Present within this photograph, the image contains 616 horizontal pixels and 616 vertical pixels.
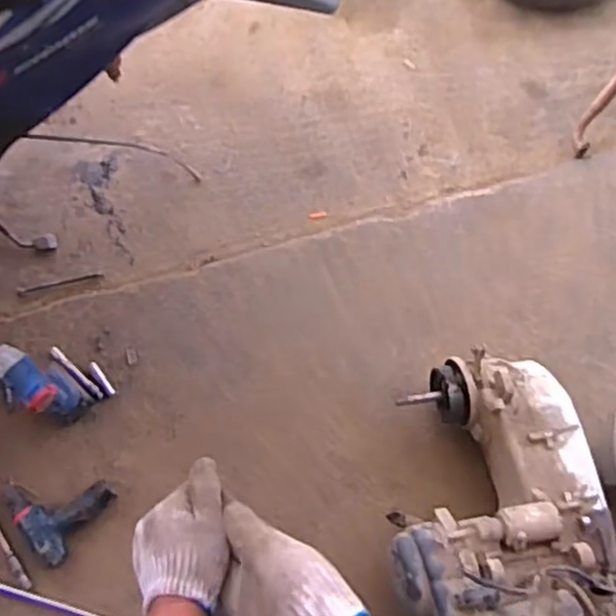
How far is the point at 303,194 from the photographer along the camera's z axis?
5.187 feet

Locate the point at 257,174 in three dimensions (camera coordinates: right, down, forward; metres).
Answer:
(-0.117, -0.304, 1.589)

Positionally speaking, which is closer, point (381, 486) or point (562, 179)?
point (381, 486)

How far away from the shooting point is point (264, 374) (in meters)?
1.471

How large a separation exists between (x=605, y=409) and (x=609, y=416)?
0.049 feet

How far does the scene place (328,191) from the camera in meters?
1.585

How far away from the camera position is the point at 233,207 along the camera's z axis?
5.104 feet

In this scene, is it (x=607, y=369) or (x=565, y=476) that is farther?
(x=607, y=369)

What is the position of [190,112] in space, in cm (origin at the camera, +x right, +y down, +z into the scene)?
(-27.5, -45.8, 161.7)

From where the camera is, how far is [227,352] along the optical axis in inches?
58.12

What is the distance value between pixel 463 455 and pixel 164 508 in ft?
2.971

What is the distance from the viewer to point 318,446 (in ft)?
4.714

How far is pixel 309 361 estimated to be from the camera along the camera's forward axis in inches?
58.07

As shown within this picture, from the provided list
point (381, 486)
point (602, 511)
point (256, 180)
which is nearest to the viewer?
point (602, 511)

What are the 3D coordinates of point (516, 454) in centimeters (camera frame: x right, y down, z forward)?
(36.2, 25.6, 129.2)

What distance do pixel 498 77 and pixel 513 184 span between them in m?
0.278

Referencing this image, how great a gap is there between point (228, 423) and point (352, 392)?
10.25 inches

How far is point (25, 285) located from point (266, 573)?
1141mm

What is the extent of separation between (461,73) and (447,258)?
0.482 metres

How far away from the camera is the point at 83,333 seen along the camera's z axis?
1.456 m

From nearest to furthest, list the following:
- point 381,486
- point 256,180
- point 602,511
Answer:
point 602,511, point 381,486, point 256,180

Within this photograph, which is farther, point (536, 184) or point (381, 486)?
point (536, 184)

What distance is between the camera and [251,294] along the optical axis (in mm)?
1508
